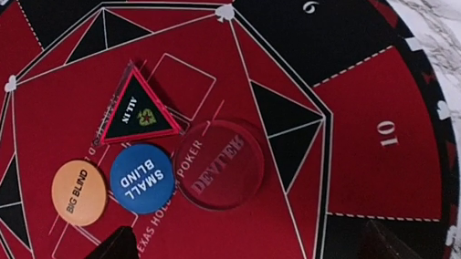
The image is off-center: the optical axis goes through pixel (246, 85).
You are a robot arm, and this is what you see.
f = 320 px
How far and in which direction is the all-in triangle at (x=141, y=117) from the gripper's fingertips? Give it as x, y, z in cm using camera axes x right, y down, z forward. (-7.6, -2.9, 12.1)
